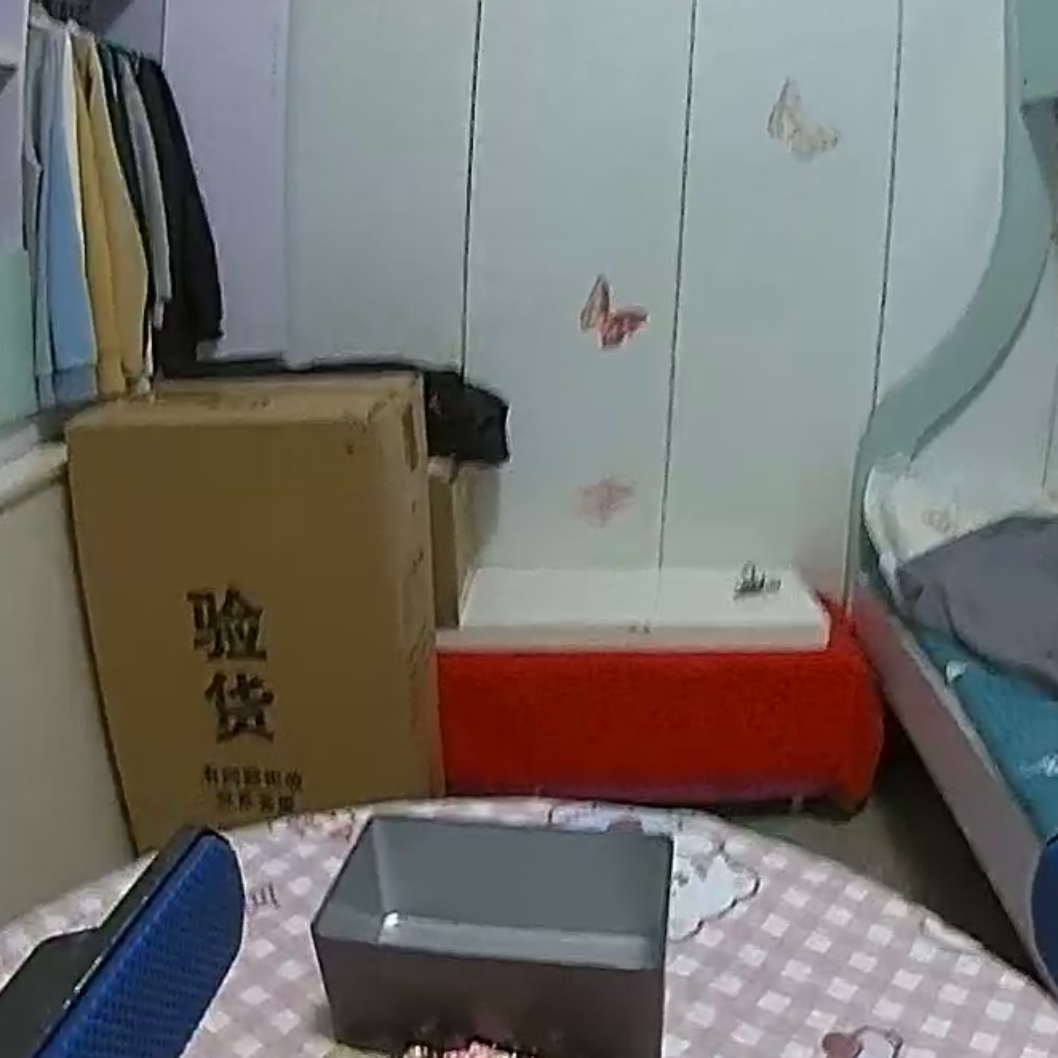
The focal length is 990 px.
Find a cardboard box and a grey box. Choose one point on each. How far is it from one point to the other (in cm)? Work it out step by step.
Cardboard box: pixel (456, 486), depth ≈ 164.0 cm
Grey box: pixel (553, 969), depth ≈ 35.8 cm
Difference in the image plane ≈ 38.6 cm
Depth difference = 164.0 − 35.8 = 128.2 cm
Total distance = √(difference in the image plane² + depth difference²) = √(38.6² + 128.2²) = 133.9 cm
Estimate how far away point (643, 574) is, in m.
1.914
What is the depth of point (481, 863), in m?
0.451
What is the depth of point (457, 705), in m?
1.632
